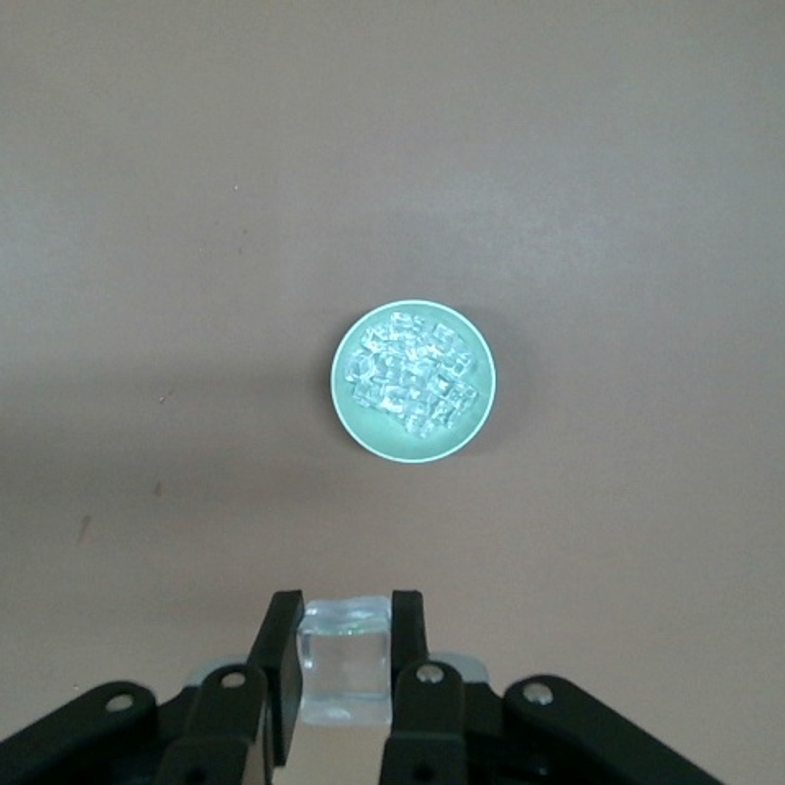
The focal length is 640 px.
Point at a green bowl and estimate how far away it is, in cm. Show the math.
Pixel: (375, 429)
Opposite edges: (331, 381), (494, 381)
Span in pixels = 494 - 331 = 163 px
Actual span ≈ 13.6 cm
Depth = focal length * actual span / span in pixels = 640 * 13.6 / 163 = 53.4 cm
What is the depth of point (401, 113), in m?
0.533
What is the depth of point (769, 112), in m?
0.527
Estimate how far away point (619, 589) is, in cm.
59.8
